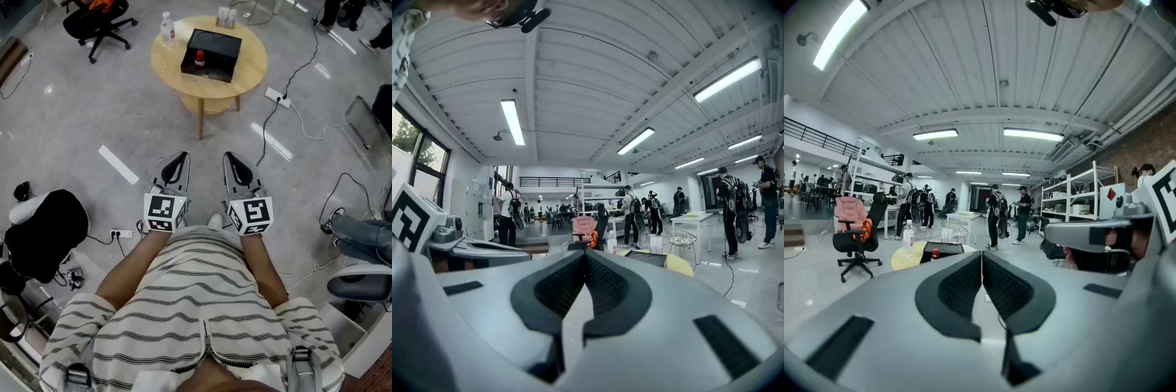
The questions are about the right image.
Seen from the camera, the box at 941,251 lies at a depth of 64 cm.
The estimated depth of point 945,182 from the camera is 500 cm.
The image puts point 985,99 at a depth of 168 cm.
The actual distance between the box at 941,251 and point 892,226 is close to 373 cm.
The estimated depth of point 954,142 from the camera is 338 cm.
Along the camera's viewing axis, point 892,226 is 320 cm out.
